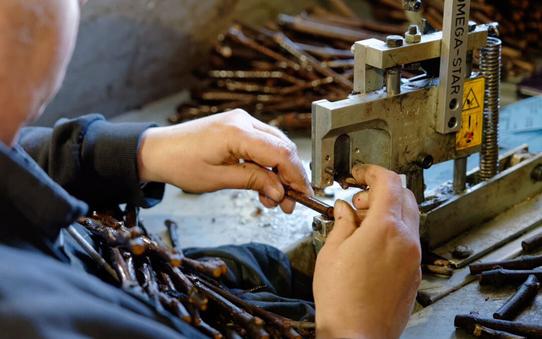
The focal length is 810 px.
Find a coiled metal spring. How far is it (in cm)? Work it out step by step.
Pixel: (490, 107)
Edge pixels: (487, 179), (492, 36)
Size in the image = √((492 - 487)² + (179 - 36)²) = 143 px
True size ≈ 13.5 cm
Distance = focal length · true size / size in the image = 810 · 13.5 / 143 = 76.5 cm
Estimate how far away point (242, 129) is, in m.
0.736
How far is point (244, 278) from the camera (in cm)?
74.3
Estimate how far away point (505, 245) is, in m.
0.762
